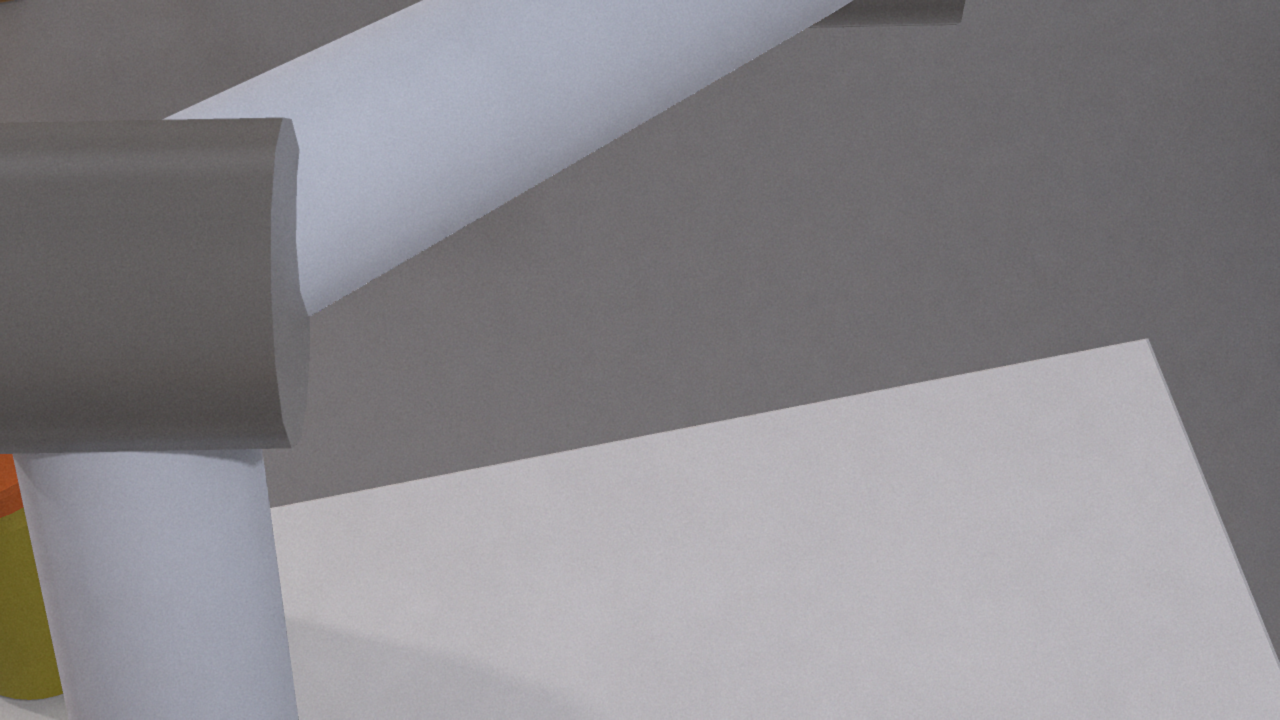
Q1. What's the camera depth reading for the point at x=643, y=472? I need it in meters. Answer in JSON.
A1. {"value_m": 1.259}

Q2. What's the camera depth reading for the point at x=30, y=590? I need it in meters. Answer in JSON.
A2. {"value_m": 1.128}

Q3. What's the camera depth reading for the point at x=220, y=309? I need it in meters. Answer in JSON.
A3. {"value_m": 0.561}

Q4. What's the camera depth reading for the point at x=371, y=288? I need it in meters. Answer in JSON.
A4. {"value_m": 2.265}

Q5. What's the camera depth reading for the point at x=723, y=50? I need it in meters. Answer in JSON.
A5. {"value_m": 0.756}

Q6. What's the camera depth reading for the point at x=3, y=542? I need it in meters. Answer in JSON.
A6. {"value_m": 1.097}

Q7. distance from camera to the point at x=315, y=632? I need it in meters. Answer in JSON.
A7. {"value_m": 1.215}

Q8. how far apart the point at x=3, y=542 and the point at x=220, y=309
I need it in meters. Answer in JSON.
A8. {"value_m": 0.564}

